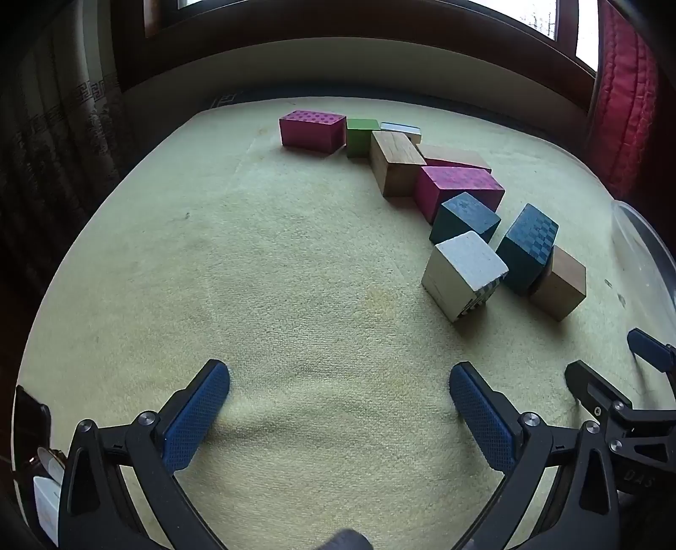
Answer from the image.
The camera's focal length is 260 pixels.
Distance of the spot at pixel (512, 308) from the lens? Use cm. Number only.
12.4

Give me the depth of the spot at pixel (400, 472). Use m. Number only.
0.082

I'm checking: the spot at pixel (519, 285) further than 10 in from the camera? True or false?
False

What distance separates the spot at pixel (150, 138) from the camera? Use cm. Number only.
44.4

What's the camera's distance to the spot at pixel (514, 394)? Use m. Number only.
0.097

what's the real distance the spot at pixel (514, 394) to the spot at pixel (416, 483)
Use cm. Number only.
6.3

